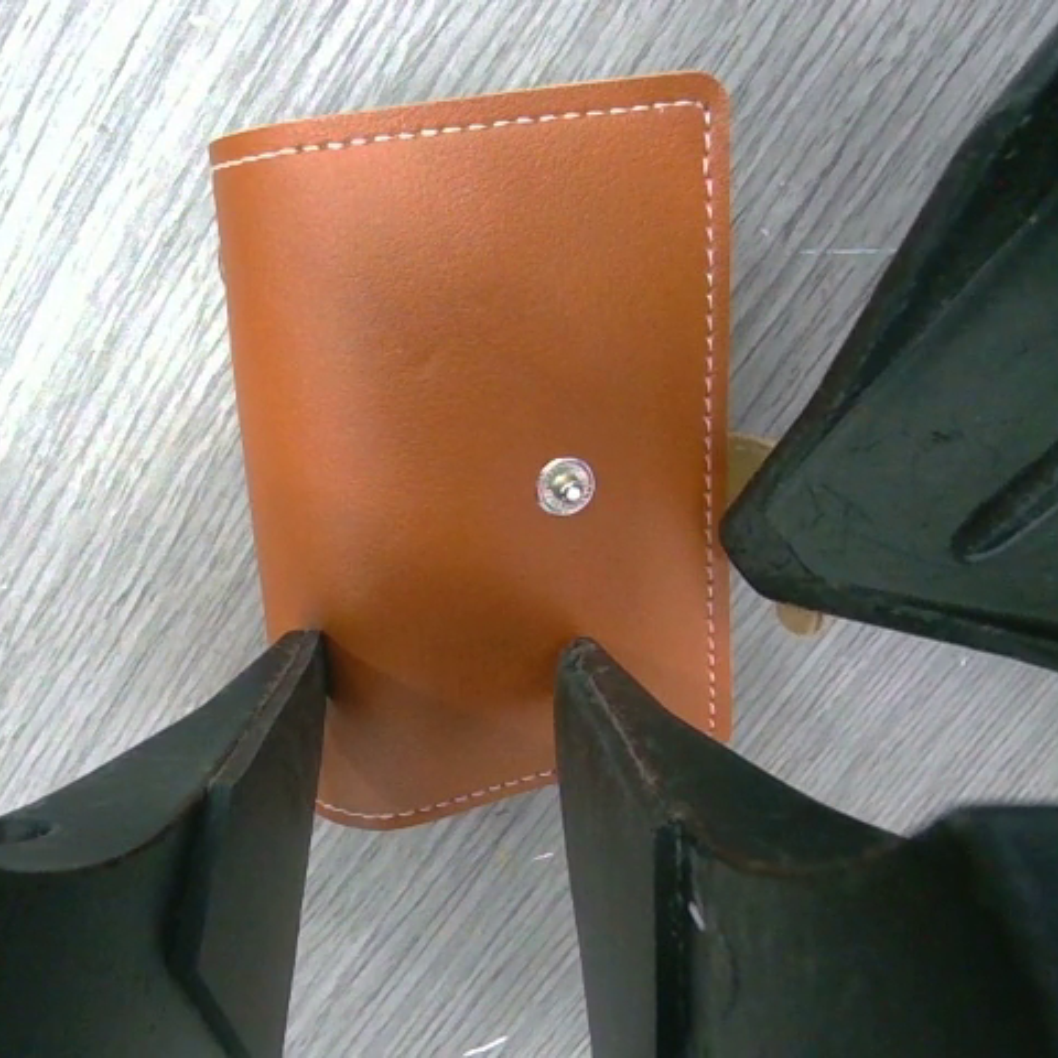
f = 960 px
the brown card holder, width
[A] 34 millimeters
[B] 70 millimeters
-> [B]
Along its longest axis, how long is the brown card holder?
[A] 100 millimeters
[B] 160 millimeters
-> [A]
What's the depth of the small round metal stud in this frame?
[A] 95 millimeters
[B] 136 millimeters
-> [B]
